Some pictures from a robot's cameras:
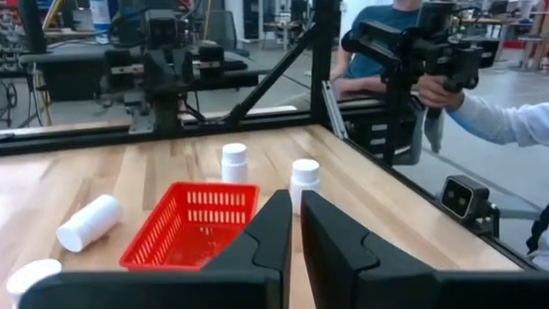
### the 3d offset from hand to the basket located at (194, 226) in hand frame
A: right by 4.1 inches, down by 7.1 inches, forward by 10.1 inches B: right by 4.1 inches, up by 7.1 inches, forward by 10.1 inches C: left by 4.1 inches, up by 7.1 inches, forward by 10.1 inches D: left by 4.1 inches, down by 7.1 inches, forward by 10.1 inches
D

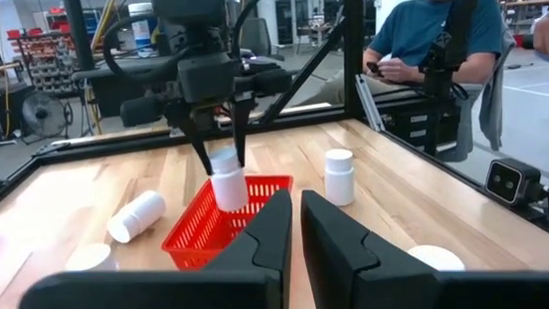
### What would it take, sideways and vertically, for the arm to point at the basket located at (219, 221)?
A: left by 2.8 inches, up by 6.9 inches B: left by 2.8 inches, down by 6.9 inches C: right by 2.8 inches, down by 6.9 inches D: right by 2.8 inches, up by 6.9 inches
B

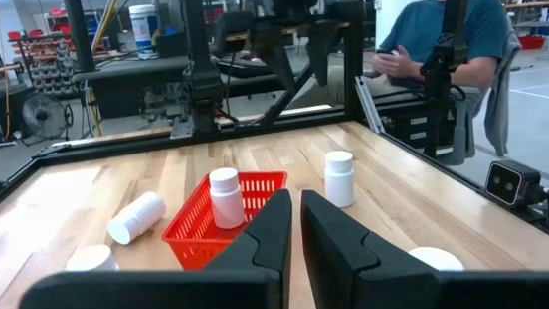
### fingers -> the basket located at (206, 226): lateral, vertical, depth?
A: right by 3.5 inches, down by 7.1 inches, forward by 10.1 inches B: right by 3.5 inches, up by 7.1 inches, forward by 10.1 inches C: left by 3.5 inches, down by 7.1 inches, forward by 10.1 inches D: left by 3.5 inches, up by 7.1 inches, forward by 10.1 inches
C

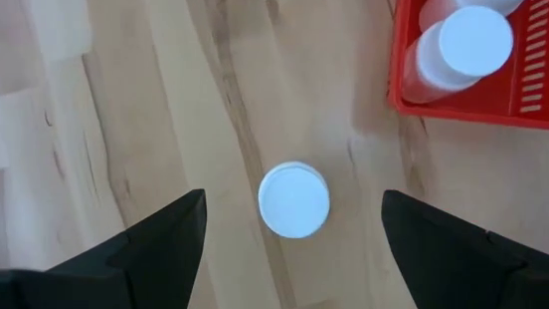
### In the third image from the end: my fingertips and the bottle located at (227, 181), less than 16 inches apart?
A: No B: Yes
B

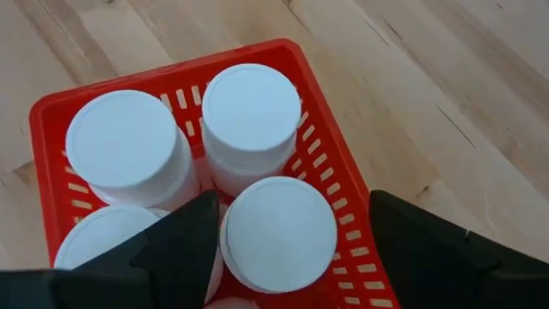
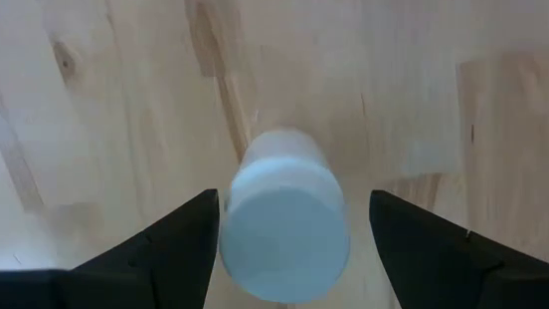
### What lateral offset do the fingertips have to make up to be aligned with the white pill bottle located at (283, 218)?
left by 0.2 inches

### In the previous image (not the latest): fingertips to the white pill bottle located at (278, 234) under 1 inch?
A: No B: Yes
B

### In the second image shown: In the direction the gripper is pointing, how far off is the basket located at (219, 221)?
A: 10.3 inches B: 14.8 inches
A

